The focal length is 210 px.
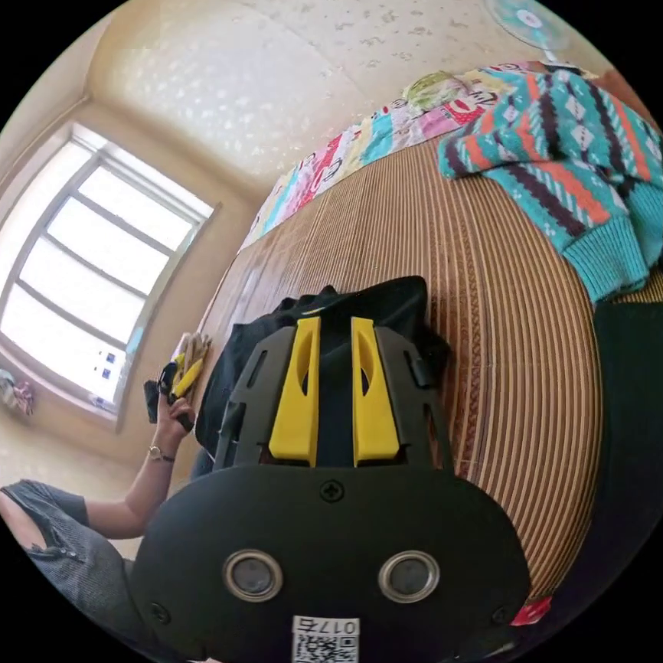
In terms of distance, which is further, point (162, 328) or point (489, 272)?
point (162, 328)

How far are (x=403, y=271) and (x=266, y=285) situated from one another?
53.1cm

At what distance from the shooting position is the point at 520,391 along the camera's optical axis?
0.170 m

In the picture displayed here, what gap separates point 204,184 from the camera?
1.628 metres

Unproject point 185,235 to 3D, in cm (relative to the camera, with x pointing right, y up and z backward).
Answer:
(-149.9, 97.2, -176.4)

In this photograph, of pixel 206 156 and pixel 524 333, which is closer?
pixel 524 333

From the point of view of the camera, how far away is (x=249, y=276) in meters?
0.934

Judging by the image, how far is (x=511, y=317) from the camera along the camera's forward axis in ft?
0.676

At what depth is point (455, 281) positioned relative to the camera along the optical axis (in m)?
0.277

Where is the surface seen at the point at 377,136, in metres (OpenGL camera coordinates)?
(0.217, 0.913, -0.741)

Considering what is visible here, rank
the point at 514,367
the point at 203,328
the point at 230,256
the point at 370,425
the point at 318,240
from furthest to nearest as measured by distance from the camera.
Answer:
the point at 230,256 > the point at 203,328 > the point at 318,240 > the point at 514,367 > the point at 370,425

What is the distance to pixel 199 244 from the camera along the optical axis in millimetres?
1639

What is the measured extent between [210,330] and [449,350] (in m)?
1.097

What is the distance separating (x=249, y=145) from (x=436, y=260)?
6.645 feet

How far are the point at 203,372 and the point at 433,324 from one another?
929 mm

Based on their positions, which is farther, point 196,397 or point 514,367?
point 196,397

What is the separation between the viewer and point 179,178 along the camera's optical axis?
1450mm

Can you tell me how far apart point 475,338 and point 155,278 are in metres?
2.302

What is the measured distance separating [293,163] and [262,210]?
542 mm

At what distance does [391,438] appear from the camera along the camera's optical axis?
0.209 feet

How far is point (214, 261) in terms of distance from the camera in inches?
67.35

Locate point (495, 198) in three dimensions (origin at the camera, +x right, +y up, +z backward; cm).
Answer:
(29.2, 23.4, -26.7)

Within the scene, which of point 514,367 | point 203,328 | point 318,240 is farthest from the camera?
point 203,328
